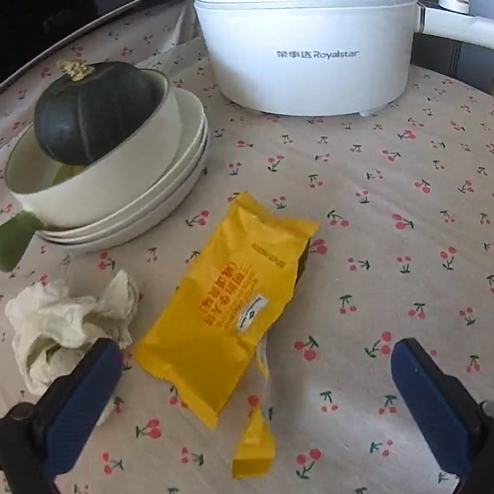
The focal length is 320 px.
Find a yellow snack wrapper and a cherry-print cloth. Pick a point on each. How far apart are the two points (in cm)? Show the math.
Yellow snack wrapper: pixel (231, 300), depth ≈ 18.3 cm
Cherry-print cloth: pixel (453, 247), depth ≈ 18.8 cm
Difference in the image plane ≈ 15.0 cm
Depth difference = 18.8 - 18.3 = 0.5 cm
Distance = √(difference in the image plane² + depth difference²) = √(15.0² + 0.5²) = 15.0 cm
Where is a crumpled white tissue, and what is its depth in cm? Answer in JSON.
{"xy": [70, 326], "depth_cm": 15.3}
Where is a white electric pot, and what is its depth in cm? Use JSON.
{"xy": [305, 21], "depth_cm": 19.5}
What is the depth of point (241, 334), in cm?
16.6
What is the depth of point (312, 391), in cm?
15.8
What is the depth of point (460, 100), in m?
0.283
